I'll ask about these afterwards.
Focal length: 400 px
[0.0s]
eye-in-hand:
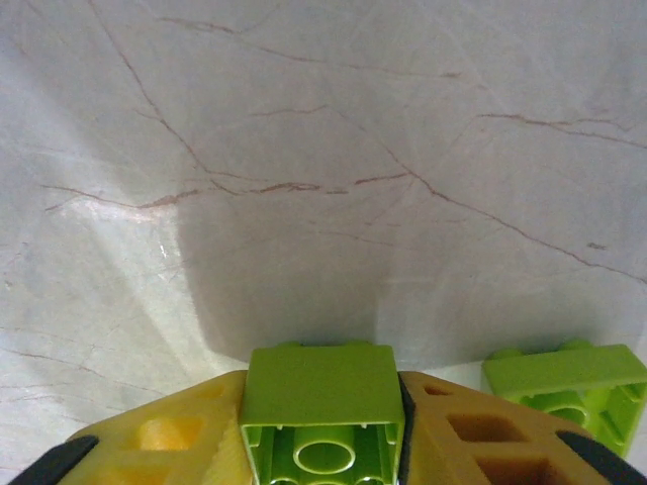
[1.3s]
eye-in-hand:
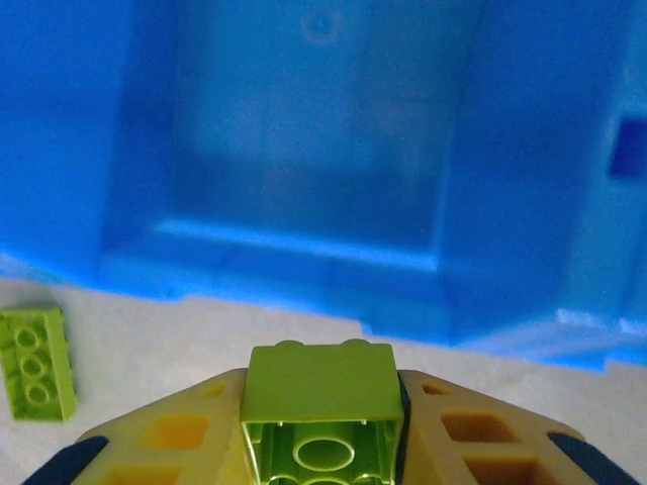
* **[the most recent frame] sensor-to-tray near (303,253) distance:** 7.1in.
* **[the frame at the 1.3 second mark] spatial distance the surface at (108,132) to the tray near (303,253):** 3.5in.
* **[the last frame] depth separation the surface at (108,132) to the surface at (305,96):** 1.5in.
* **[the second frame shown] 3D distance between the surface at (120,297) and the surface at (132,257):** 3.0in.
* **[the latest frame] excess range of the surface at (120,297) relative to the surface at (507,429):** 5.7in.
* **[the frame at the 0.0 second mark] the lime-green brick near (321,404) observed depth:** 3.0in.
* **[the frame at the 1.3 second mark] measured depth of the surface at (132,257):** 5.7in.
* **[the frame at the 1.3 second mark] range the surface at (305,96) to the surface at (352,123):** 0.9in.
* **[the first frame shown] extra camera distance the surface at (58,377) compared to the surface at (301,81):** 1.5in.
